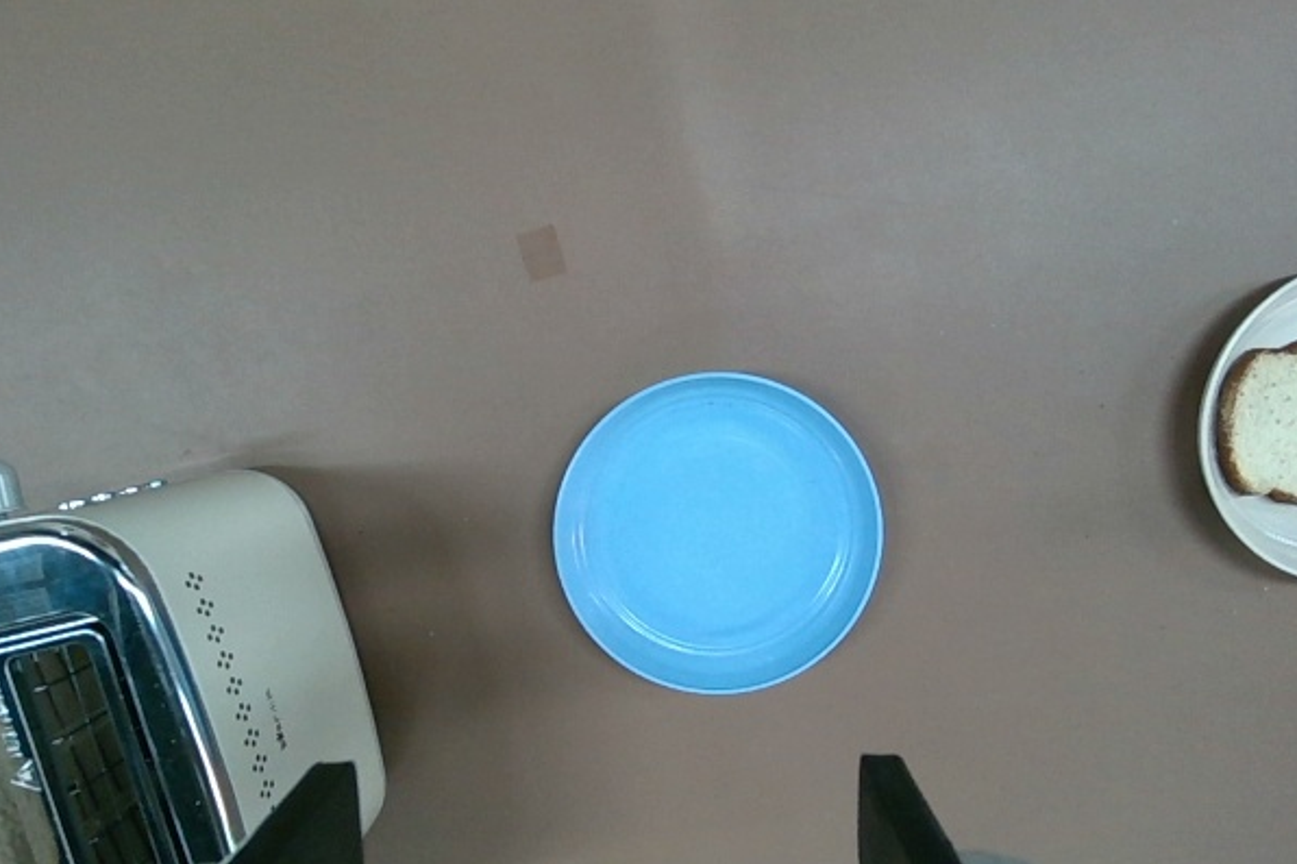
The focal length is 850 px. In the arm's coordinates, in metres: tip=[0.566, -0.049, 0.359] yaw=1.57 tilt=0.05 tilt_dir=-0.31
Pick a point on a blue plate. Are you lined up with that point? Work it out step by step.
Blue plate: at (717, 508)
Where the gripper would land: (660, 480)
Offset right in the image ≈ 0.034 m
Offset up in the image ≈ -0.018 m
Image right, in the arm's axes = (cos(yaw), sin(yaw)) = (cos(1.57), sin(1.57)) = (0.001, 1.000)
Image up, in the arm's axes = (-sin(yaw), cos(yaw)) = (-1.000, 0.001)
Move = offset right · image right + offset up · image up = 0.034 · (0.001, 1.000) + (-0.018) · (-1.000, 0.001) = (0.018, 0.034) m
Target = tip + move = (0.566, -0.049) + (0.018, 0.034) = (0.584, -0.015) m
Distance to move = √(0.018² + 0.034²) = 0.038 m
Lined up (within 0.02 m)? 0.038 ≥ 0.02, so no
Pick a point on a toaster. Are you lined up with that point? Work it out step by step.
Toaster: at (162, 656)
Where the gripper would land: (660, 480)
Offset right in the image ≈ -0.210 m
Offset up in the image ≈ -0.043 m
Image right, in the arm's axes = (cos(yaw), sin(yaw)) = (cos(1.57), sin(1.57)) = (0.001, 1.000)
Image up, in the arm's axes = (-sin(yaw), cos(yaw)) = (-1.000, 0.001)
Move = offset right · image right + offset up · image up = -0.210 · (0.001, 1.000) + (-0.043) · (-1.000, 0.001) = (0.043, -0.210) m
Target = tip + move = (0.566, -0.049) + (0.043, -0.210) = (0.609, -0.259) m
Distance to move = √(0.043² + (-0.210)²) = 0.214 m
Lined up (within 0.02 m)? 0.214 ≥ 0.02, so no
